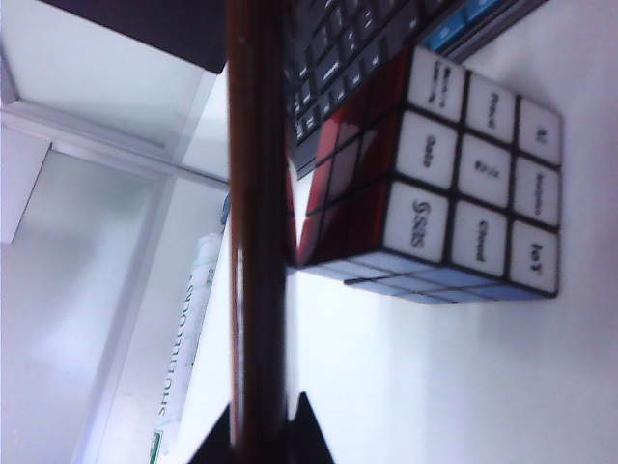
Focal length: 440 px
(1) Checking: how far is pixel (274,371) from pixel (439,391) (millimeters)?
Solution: 104 millimetres
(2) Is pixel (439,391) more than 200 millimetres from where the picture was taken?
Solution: No
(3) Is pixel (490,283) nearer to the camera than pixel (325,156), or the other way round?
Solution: Pixel (490,283)
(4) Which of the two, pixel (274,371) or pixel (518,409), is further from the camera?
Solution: Pixel (518,409)
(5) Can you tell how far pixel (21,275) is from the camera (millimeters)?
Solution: 676 millimetres
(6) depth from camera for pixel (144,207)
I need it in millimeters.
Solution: 779 millimetres
